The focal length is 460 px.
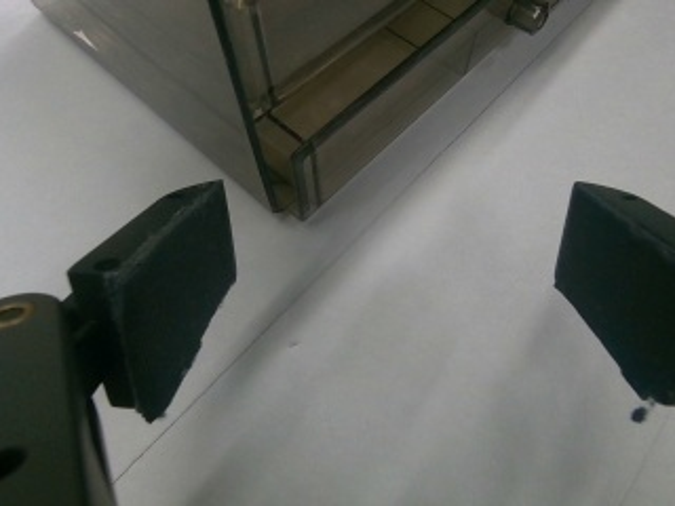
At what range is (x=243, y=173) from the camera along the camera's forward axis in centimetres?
12.9

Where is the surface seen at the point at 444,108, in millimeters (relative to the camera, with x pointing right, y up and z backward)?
(37, 50, -155)

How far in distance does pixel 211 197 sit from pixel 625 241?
0.08 meters

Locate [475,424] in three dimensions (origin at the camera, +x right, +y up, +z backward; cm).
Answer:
(3.4, -4.3, -11.2)

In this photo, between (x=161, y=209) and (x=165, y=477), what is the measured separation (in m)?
0.07

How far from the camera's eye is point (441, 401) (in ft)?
0.38

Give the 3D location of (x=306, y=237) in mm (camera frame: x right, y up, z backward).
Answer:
(-9, 5, -135)

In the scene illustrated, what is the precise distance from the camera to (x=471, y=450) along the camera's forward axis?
10.9cm

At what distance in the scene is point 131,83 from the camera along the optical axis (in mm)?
150

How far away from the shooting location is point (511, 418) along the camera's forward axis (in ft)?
0.37

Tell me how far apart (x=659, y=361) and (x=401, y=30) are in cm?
10.0

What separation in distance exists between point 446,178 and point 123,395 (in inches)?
4.23

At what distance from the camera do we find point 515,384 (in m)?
0.12

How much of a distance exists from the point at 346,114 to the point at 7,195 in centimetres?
10.9

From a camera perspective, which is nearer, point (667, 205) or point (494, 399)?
point (494, 399)

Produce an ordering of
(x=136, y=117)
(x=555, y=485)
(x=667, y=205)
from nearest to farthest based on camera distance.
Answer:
(x=555, y=485)
(x=667, y=205)
(x=136, y=117)

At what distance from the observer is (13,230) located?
13.9 centimetres

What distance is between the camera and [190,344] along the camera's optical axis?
8.8 centimetres

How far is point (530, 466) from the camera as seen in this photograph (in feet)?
0.35

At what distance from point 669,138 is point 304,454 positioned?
0.15 metres

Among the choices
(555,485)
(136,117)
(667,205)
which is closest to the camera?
(555,485)

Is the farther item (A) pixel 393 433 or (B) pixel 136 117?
(B) pixel 136 117

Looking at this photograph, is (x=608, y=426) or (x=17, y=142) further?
(x=17, y=142)
